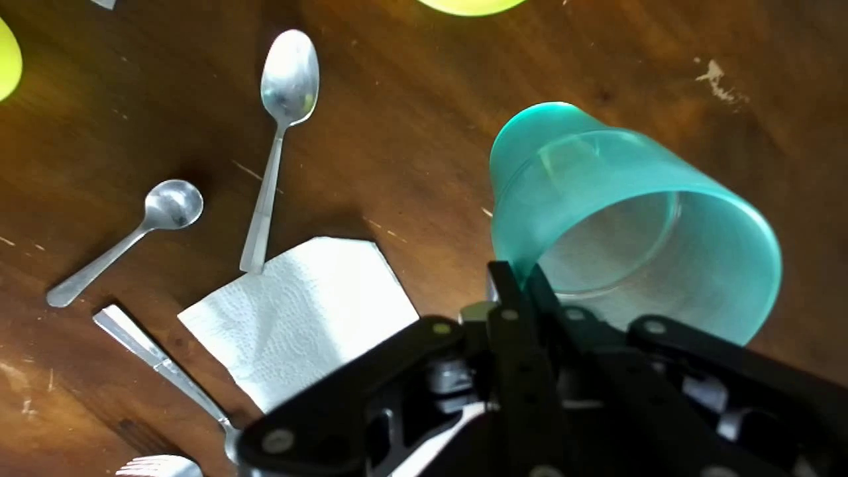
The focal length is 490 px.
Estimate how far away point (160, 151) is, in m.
0.304
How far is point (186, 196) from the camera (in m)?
0.303
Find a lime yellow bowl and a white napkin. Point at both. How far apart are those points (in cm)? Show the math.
Lime yellow bowl: pixel (10, 50), depth ≈ 25.8 cm
White napkin: pixel (299, 317), depth ≈ 36.3 cm
Difference across the image ≈ 20.2 cm
Depth difference = 36.3 − 25.8 = 10.5 cm
Total distance = √(difference across the image² + depth difference²) = √(20.2² + 10.5²) = 22.8 cm
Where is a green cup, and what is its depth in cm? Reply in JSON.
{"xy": [649, 242], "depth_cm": 20.6}
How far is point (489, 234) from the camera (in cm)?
36.9
